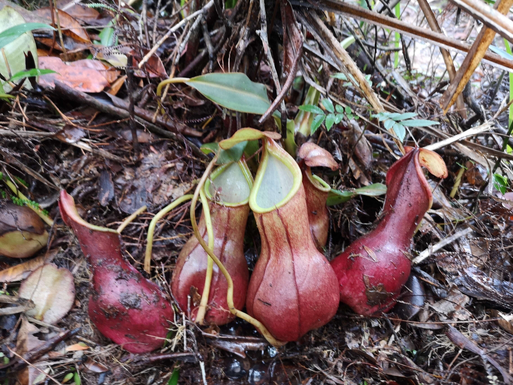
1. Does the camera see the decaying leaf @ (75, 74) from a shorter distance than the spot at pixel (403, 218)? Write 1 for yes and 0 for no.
0
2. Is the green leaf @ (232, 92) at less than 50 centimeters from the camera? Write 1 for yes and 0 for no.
1
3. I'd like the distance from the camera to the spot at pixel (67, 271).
31.4 centimeters
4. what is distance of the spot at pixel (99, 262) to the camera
28.7 centimeters
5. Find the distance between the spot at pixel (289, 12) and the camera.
30.6 centimeters
